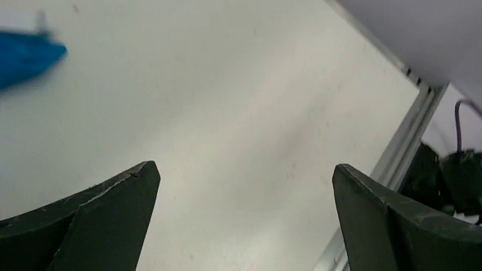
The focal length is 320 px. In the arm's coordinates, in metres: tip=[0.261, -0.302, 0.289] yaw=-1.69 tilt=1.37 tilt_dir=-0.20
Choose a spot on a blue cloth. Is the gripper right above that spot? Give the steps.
Blue cloth: at (28, 56)
Where the gripper would land: (167, 245)
Offset right in the image ≈ -0.187 m
Offset up in the image ≈ 0.192 m
Image right, in the arm's axes = (cos(yaw), sin(yaw)) = (cos(-1.69), sin(-1.69)) = (-0.119, -0.993)
Image up, in the arm's axes = (-sin(yaw), cos(yaw)) = (0.993, -0.119)
Move = offset right * image right + offset up * image up = -0.187 * (-0.119, -0.993) + 0.192 * (0.993, -0.119) = (0.213, 0.163) m
Target = tip + move = (0.261, -0.302) + (0.213, 0.163) = (0.474, -0.139) m
Length of the move = sqrt(0.213^2 + 0.163^2) = 0.268 m
Lined up (within 0.02 m)? 0.268 >= 0.02, so no
